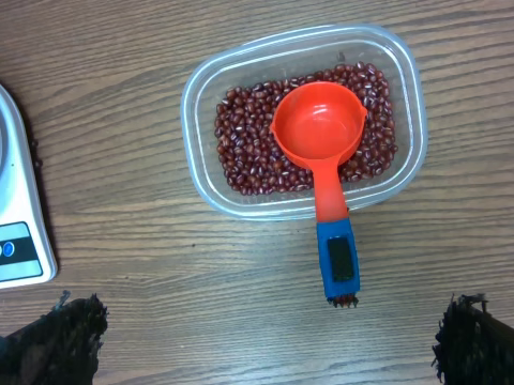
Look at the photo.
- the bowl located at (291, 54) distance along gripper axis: 17.7 centimetres.
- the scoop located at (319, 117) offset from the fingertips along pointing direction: 19.5 centimetres.
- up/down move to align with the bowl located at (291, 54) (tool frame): 5.8 centimetres up.
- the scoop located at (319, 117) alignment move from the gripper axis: 3.2 centimetres to the right and 1.2 centimetres up.
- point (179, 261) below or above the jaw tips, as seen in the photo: Above.
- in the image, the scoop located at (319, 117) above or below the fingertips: Above.
